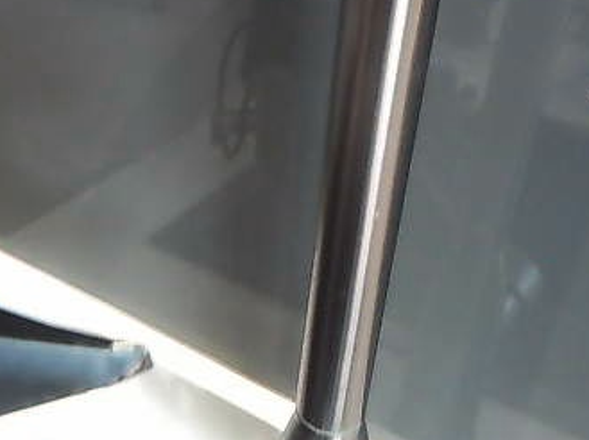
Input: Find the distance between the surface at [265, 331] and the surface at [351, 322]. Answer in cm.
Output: 14.3 centimetres
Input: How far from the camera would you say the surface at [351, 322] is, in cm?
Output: 25.1 centimetres
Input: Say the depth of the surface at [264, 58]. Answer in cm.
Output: 31.5 centimetres
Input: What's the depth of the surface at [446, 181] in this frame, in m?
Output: 0.297 metres
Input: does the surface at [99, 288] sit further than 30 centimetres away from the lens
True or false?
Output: True
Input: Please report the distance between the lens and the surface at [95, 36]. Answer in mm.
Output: 359 millimetres
